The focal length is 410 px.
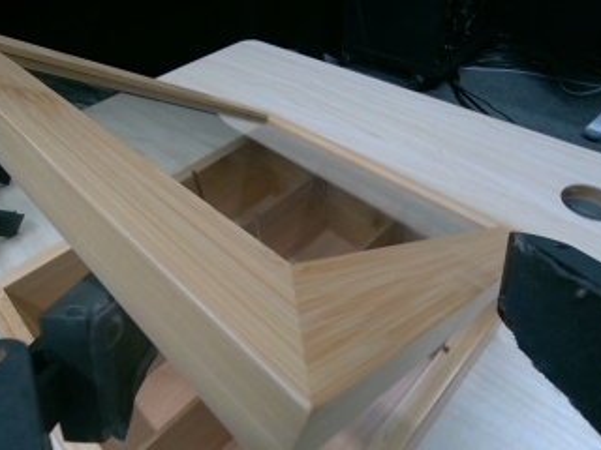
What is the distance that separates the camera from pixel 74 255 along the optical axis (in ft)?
0.861

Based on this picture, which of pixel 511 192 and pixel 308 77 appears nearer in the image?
pixel 511 192

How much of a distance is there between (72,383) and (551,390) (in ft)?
0.914

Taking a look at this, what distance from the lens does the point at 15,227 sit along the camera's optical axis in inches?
14.42

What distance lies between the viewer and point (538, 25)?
1752mm

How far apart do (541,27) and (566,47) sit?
5.50 inches

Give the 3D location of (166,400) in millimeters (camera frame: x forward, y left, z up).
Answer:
(252, 83, -109)

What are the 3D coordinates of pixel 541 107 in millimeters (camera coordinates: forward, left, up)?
(1565, -933, 454)

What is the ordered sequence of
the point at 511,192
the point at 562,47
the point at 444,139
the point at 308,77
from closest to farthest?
the point at 511,192 < the point at 444,139 < the point at 308,77 < the point at 562,47

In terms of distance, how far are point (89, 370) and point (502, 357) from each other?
0.271 meters

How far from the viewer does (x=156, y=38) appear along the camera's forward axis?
3.782 feet

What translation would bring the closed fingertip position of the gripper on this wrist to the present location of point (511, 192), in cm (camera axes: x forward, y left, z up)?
(26.7, -18.8, 3.7)

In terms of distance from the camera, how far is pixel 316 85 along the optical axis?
0.545 m

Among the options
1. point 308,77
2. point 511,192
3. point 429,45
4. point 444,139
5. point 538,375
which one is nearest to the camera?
point 538,375

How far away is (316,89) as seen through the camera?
54.0 cm

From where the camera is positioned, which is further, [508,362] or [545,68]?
[545,68]

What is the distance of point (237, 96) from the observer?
0.534 meters

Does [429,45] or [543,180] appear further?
[429,45]

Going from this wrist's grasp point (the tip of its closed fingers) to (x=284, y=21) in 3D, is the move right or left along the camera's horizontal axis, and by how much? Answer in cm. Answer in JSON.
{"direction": "left", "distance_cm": 7.2}

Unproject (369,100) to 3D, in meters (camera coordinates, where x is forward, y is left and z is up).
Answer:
(0.512, -0.086, 0.157)

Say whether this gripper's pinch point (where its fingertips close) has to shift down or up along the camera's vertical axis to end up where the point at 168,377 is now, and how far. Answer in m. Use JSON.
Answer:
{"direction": "down", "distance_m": 0.092}

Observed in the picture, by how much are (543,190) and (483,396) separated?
0.221 metres

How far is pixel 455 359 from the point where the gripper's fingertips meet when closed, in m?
0.130

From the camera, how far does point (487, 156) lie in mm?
419

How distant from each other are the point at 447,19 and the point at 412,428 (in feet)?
5.639

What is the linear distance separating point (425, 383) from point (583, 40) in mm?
1978

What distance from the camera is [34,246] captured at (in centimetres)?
36.4
